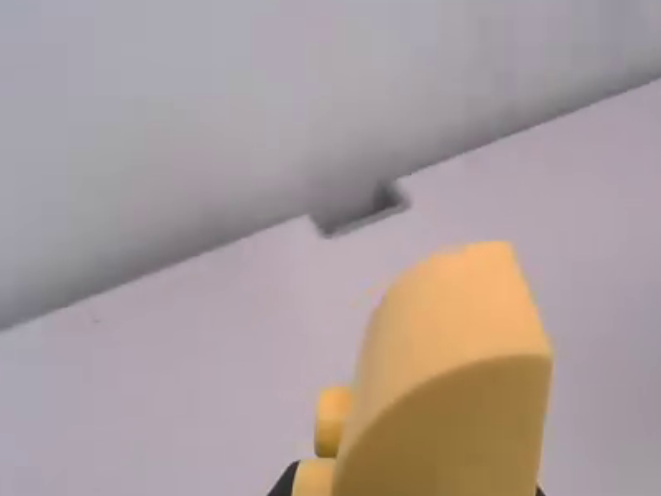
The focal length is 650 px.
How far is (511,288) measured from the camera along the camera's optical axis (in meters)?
0.07

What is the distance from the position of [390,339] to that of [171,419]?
0.29 metres

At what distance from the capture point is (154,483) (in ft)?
1.05

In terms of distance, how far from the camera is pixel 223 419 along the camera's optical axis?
342 millimetres

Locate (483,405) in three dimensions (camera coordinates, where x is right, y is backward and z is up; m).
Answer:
(0.015, -0.062, -0.016)

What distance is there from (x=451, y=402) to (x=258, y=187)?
1.277 feet

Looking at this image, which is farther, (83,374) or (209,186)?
(209,186)

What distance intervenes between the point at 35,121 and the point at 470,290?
339 millimetres

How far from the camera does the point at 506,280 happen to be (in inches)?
3.00

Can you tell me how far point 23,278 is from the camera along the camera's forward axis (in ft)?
1.36

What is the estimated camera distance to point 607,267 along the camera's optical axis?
0.38 meters

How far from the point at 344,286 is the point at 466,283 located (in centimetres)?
32.1

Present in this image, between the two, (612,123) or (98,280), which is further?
(612,123)

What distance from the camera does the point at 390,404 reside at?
65 millimetres

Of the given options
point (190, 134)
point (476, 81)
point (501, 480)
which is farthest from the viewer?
point (476, 81)

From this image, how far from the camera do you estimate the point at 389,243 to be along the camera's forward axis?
1.376 ft

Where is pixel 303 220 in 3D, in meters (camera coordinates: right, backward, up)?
(-0.017, -0.445, 0.018)

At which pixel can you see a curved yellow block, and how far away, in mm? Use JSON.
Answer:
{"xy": [445, 470], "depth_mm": 65}
